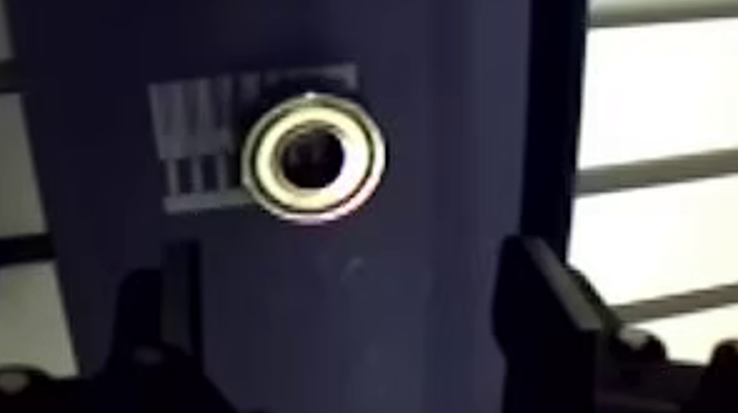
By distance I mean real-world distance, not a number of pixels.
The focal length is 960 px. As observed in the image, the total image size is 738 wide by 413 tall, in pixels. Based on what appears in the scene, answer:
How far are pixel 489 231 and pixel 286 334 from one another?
0.06 meters

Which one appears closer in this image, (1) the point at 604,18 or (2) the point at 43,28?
(2) the point at 43,28

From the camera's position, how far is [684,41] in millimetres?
253

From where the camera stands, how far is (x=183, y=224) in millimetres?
244

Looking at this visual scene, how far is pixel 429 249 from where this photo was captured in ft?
0.86

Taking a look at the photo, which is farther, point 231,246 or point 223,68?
point 231,246

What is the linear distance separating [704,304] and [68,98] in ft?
0.69

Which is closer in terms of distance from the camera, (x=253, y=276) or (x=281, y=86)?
(x=281, y=86)

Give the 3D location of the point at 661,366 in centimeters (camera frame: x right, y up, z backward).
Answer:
(4.4, -2.4, -13.7)

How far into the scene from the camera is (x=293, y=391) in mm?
279

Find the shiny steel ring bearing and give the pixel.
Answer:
[313,158]

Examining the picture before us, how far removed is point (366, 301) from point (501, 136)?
2.34 inches

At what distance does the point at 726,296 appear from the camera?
12.06 inches

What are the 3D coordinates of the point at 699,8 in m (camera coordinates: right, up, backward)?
(0.094, 0.053, -0.253)

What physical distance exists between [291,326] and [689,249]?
0.413 feet

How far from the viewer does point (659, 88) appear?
258mm

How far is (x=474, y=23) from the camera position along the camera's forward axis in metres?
0.23

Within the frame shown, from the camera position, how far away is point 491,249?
0.871 ft
